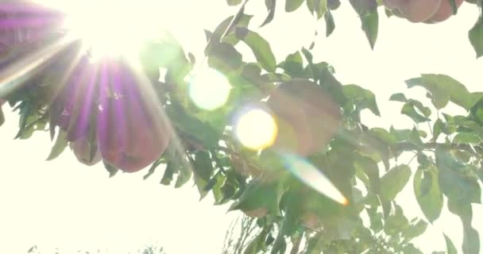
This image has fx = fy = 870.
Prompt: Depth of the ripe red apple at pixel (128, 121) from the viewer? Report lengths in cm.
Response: Looks like 72 cm.

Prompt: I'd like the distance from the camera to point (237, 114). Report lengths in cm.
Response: Maybe 68 cm.

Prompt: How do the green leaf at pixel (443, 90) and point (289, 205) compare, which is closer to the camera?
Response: Point (289, 205) is nearer the lens.

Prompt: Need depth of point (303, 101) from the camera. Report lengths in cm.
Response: Roughly 67 cm from the viewpoint.

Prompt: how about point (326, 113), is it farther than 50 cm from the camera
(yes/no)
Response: yes

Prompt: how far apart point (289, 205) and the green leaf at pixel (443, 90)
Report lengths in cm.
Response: Estimated: 20 cm.

